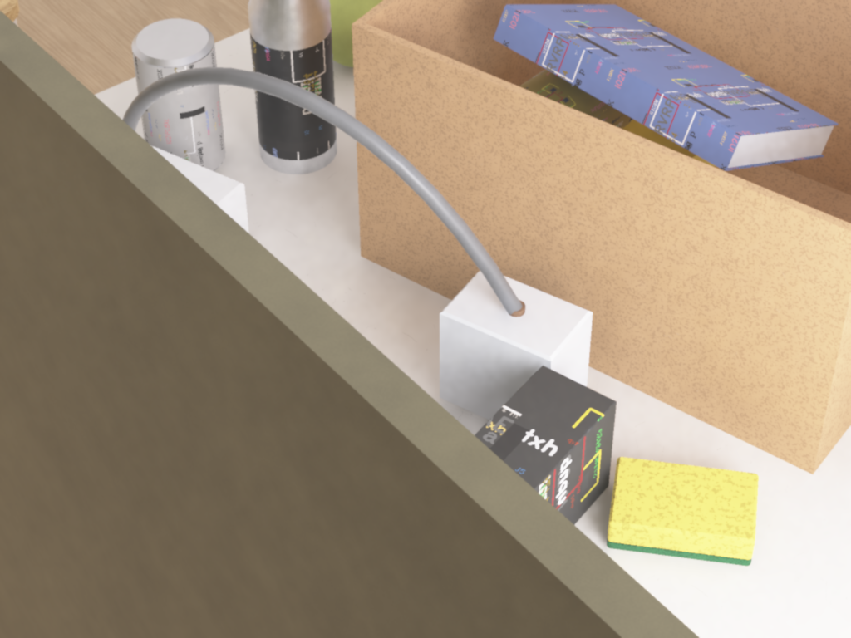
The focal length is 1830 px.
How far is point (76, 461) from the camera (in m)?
1.032
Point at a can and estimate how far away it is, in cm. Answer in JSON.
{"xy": [186, 110], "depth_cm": 147.7}
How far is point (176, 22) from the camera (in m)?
1.486
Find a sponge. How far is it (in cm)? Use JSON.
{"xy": [683, 511], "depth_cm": 122.6}
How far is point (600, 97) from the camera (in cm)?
131.4
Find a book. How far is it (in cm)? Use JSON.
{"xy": [666, 84], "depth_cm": 130.3}
